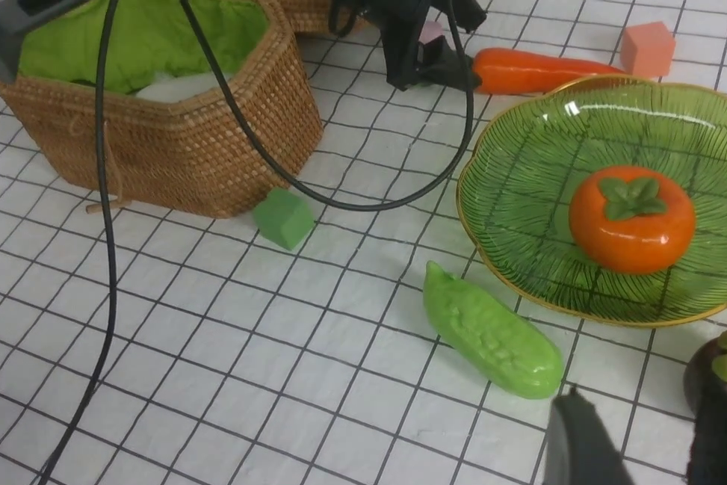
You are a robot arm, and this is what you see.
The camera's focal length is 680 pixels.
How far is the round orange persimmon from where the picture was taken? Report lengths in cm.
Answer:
48.8
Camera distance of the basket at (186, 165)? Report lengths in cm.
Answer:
56.5
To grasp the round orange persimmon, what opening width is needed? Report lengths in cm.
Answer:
8.7
